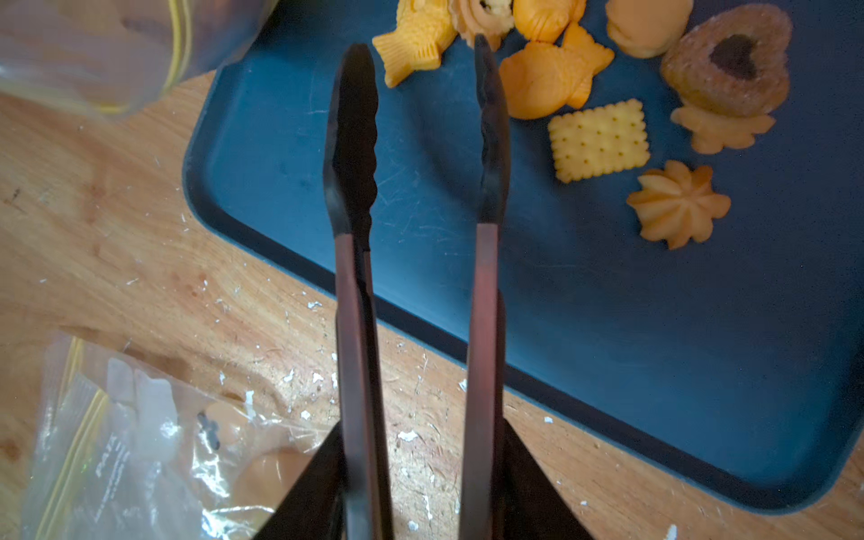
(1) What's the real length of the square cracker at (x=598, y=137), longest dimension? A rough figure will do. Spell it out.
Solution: Five centimetres.
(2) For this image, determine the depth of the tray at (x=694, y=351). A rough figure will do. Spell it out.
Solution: Sixteen centimetres.
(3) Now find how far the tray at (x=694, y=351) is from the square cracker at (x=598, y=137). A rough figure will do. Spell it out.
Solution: Twelve centimetres.
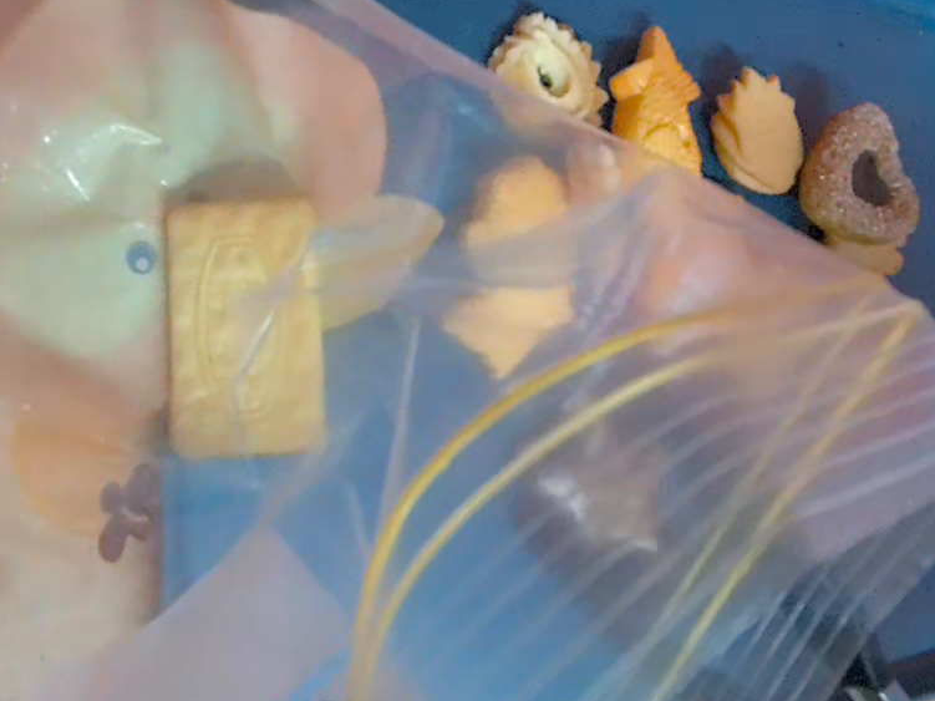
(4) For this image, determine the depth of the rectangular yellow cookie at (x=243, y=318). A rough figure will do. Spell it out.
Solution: Twenty centimetres.
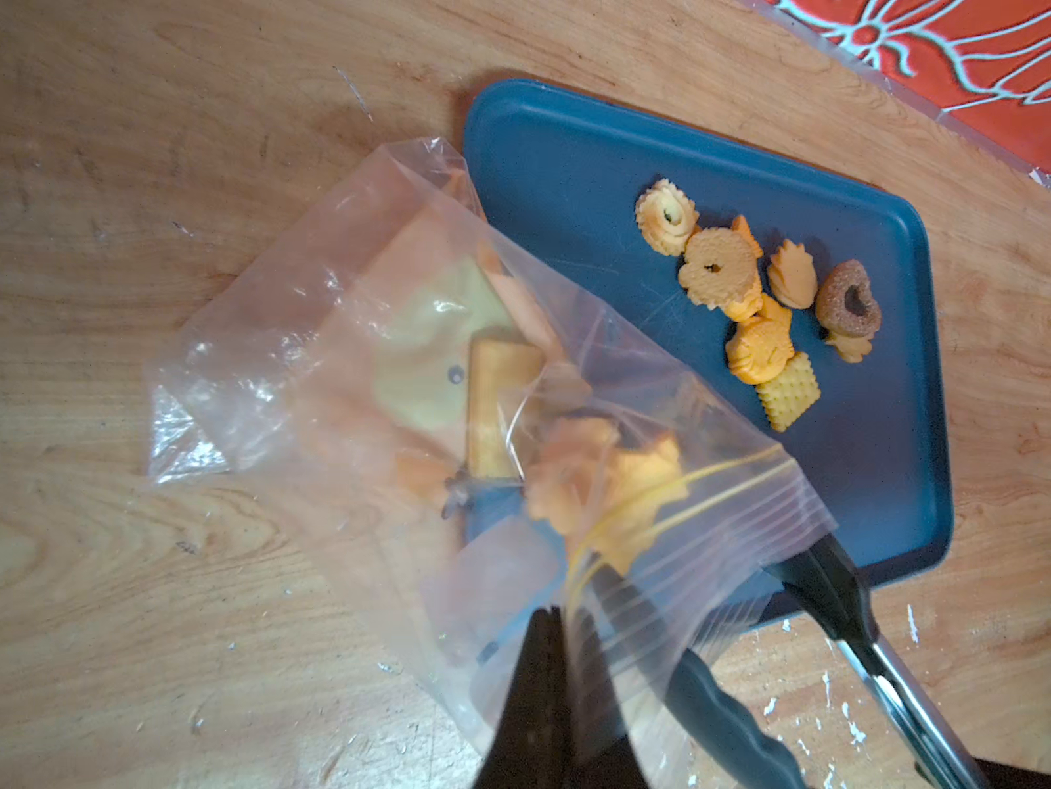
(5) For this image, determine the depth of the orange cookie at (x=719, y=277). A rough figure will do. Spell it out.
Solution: Twenty-five centimetres.
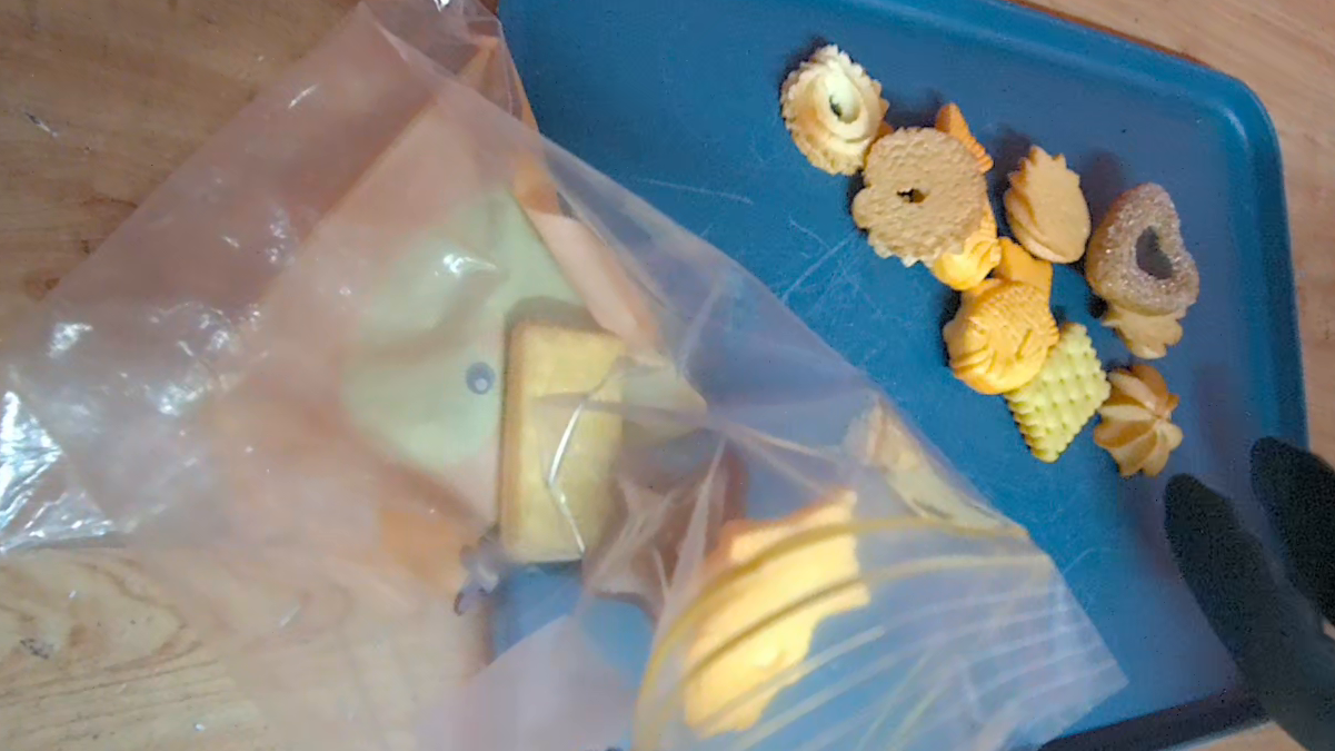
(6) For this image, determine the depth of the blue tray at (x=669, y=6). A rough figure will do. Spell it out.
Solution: Twenty-four centimetres.
